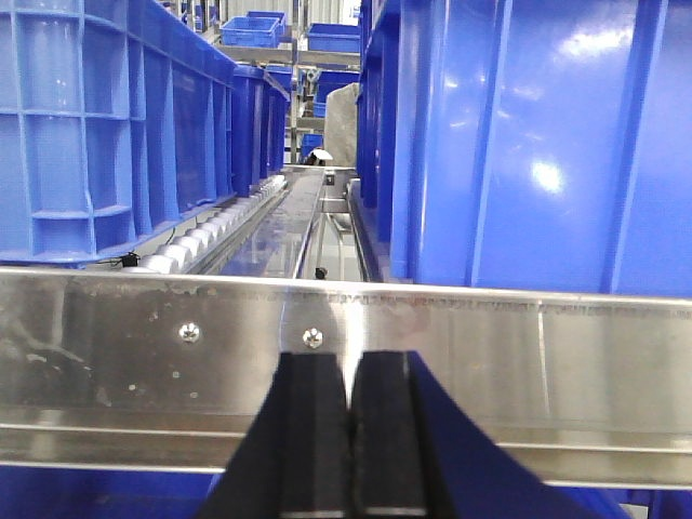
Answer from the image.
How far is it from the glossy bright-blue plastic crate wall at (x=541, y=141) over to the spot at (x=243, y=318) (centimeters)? My estimate is 16.9 centimeters.
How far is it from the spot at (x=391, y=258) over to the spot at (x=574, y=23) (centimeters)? My estimate is 14.6 centimeters.
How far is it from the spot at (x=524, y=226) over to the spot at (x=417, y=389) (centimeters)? My estimate is 19.6 centimeters.
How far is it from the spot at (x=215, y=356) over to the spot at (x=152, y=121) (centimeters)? My estimate is 20.7 centimeters.
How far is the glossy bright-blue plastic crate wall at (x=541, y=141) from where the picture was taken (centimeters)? 26.4 centimeters from the camera.
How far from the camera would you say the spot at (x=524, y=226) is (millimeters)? Roughly 272 millimeters.
